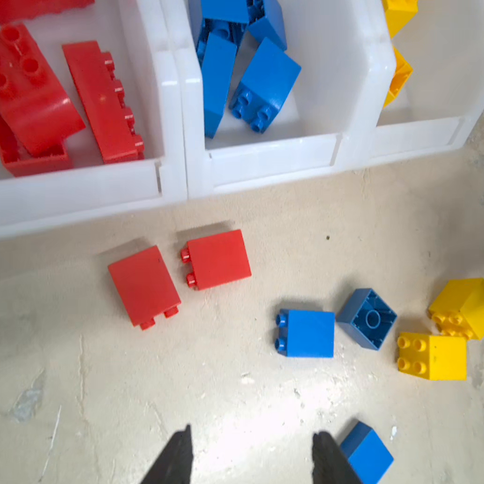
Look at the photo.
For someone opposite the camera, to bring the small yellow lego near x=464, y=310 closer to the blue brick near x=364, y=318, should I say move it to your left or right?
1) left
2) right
2) right
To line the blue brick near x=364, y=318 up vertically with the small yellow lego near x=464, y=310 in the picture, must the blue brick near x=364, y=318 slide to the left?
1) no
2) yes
1) no
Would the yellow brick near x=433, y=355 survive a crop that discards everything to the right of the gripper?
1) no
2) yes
1) no
